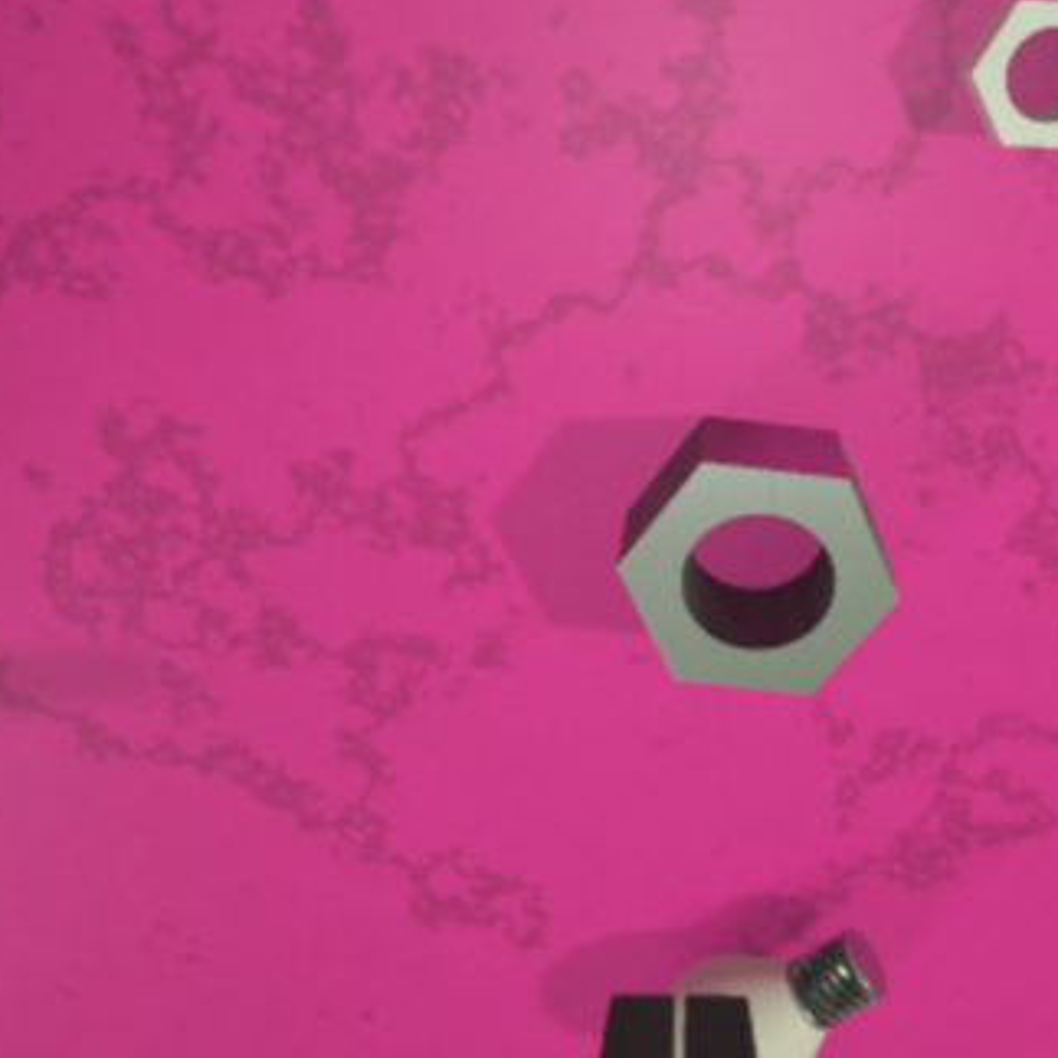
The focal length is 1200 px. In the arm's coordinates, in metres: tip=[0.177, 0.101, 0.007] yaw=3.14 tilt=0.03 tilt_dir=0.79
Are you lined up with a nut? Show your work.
Nut: at (768, 617)
Where the gripper would land: (696, 631)
Gap right in the picture ≈ 0.012 m
Gap up in the picture ≈ 0.009 m
Picture right, in the arm's axes = (cos(yaw), sin(yaw)) = (cos(3.14), sin(3.14)) = (-1.000, 0.002)
Picture up, in the arm's axes = (-sin(yaw), cos(yaw)) = (-0.002, -1.000)
Move = gap right * picture right + gap up * picture up = 0.012 * (-1.000, 0.002) + 0.009 * (-0.002, -1.000) = (-0.012, -0.009) m
Goal = tip + move = (0.177, 0.101) + (-0.012, -0.009) = (0.165, 0.092) m
Distance to move = sqrt((-0.012)^2 + (-0.009)^2) = 0.015 m
Lined up (within 0.02 m)? 0.015 < 0.02, so yes
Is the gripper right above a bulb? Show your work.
Bulb: at (791, 990)
Where the gripper would land: (696, 631)
Gap right in the picture ≈ 0.019 m
Gap up in the picture ≈ -0.066 m
Picture right, in the arm's axes = (cos(yaw), sin(yaw)) = (cos(3.14), sin(3.14)) = (-1.000, 0.002)
Picture up, in the arm's axes = (-sin(yaw), cos(yaw)) = (-0.002, -1.000)
Move = gap right * picture right + gap up * picture up = 0.019 * (-1.000, 0.002) + (-0.066) * (-0.002, -1.000) = (-0.019, 0.066) m
Goal = tip + move = (0.177, 0.101) + (-0.019, 0.066) = (0.158, 0.167) m
Distance to move = sqrt((-0.019)^2 + 0.066^2) = 0.069 m
Lined up (within 0.02 m)? 0.069 >= 0.02, so no
